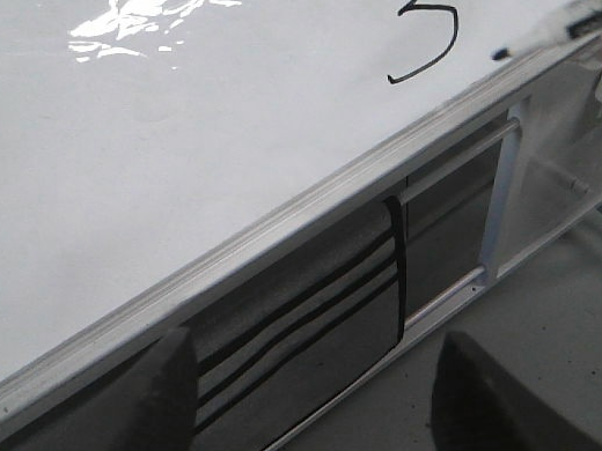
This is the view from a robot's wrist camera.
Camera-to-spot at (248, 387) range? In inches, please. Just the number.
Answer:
20.1
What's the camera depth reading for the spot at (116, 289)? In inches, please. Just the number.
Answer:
12.2
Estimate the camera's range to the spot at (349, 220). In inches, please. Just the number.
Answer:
17.7
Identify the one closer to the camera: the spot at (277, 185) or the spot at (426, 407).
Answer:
spot at (277, 185)
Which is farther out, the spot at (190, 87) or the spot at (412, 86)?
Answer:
spot at (412, 86)
